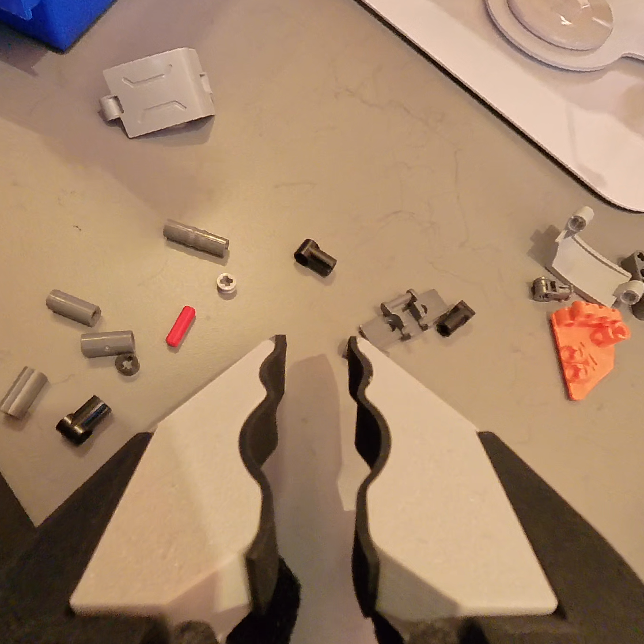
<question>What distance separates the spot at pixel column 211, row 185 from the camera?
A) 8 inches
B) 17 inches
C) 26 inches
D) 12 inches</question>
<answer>A</answer>
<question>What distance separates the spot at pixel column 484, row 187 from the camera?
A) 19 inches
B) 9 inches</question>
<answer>B</answer>
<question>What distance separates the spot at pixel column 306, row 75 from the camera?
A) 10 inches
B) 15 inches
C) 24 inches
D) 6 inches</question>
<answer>A</answer>
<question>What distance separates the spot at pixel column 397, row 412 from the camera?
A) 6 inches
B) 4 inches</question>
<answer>B</answer>
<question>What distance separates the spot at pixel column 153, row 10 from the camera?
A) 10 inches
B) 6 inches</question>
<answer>A</answer>
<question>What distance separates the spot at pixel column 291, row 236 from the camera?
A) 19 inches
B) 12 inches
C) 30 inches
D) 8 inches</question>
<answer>D</answer>
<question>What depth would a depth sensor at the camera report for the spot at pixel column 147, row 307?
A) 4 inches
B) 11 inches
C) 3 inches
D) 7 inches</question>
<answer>D</answer>
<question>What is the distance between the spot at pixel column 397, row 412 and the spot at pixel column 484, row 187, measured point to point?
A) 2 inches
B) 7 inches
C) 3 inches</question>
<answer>B</answer>
